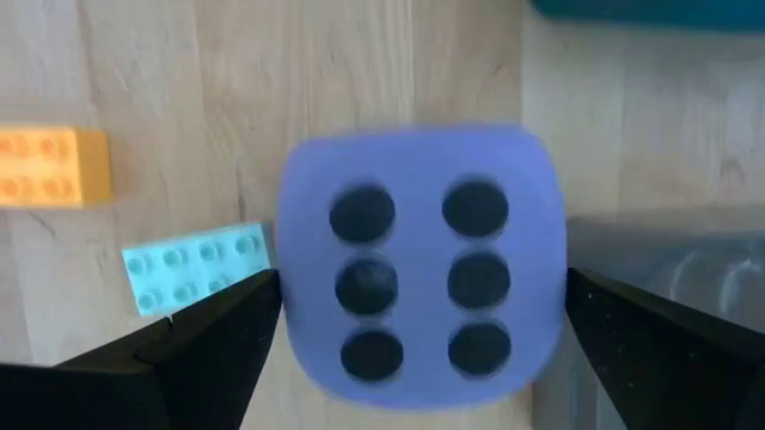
Query: Does the TCP fall short of the yellow brick near column 54, row 159 after 26 mm along its heading?
Result: Yes.
Query: how far from the light blue brick near column 182, row 268 are the gripper tips right now
Result: 115 mm.
Query: To aim at the purple die near column 421, row 226, where should the TCP go, across and up or down?
Result: Left 1 mm and up 20 mm.
Query: Quick one: lateral offset from the jaws to the yellow brick near column 54, row 159?
Result: Left 142 mm.
